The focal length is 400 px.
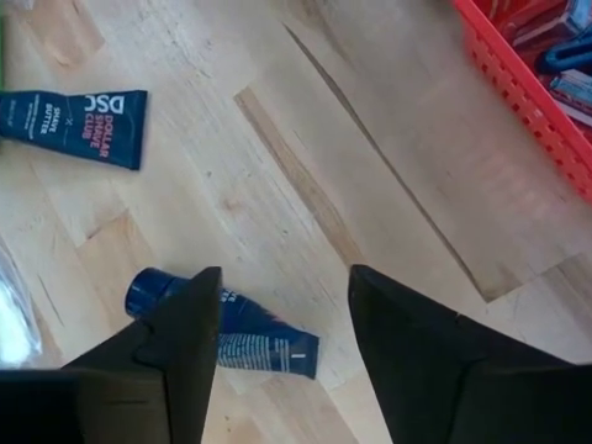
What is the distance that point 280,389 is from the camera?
0.686ft

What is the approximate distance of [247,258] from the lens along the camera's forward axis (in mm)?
213

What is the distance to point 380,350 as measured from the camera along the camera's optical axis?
89mm

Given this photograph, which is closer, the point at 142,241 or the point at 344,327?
the point at 344,327

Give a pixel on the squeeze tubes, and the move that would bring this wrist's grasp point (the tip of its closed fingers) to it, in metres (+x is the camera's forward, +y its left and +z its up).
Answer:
[67, 120], offset (0.111, 0.132, 0.078)

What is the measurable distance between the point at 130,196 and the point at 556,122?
0.203 m

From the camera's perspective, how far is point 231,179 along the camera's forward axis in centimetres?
21.6

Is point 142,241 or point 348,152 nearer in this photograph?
point 348,152

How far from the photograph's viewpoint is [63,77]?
0.780 ft

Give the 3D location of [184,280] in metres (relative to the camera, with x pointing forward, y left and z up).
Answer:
(0.205, 0.058, -0.031)

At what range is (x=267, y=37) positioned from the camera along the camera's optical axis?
0.212 m

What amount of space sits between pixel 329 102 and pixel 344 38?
3.3 cm

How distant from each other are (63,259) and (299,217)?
15.0cm

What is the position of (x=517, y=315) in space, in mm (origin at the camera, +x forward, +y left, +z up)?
(188, -98, -41)

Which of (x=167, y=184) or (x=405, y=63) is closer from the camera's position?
(x=405, y=63)

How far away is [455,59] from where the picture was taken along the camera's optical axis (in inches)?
7.65

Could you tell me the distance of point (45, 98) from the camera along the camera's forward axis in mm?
219

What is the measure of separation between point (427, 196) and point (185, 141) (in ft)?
0.427
